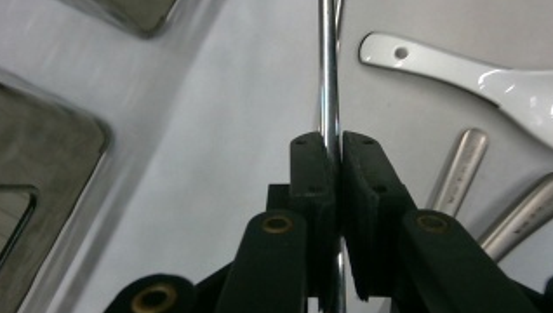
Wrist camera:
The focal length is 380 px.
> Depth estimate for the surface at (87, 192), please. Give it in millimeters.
194 mm
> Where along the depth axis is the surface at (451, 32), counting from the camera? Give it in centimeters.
18.0 cm
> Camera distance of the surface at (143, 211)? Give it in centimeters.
19.0 cm
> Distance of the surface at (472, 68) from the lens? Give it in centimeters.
16.5 cm
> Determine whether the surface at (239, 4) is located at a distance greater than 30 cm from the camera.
No
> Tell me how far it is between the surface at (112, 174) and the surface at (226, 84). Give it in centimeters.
7.2 cm
